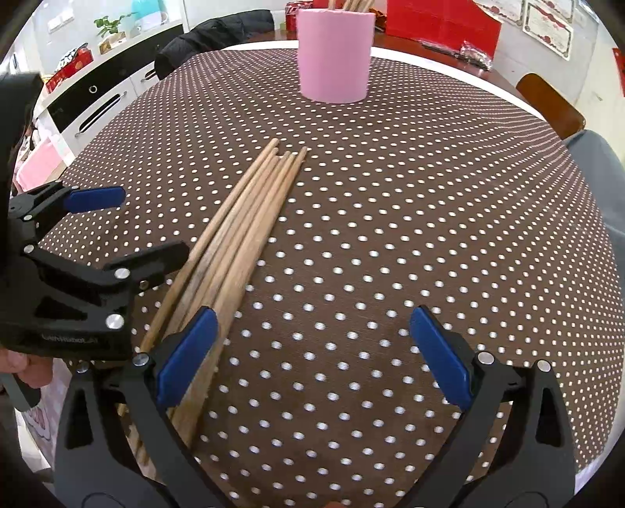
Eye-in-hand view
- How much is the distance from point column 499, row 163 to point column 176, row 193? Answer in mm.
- 309 millimeters
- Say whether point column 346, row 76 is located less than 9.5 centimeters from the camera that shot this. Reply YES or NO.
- NO
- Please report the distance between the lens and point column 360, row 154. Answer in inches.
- 7.4 inches
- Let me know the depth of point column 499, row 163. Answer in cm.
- 18.8 centimeters
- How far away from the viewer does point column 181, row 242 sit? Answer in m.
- 0.120 meters
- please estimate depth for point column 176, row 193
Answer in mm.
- 169 millimeters
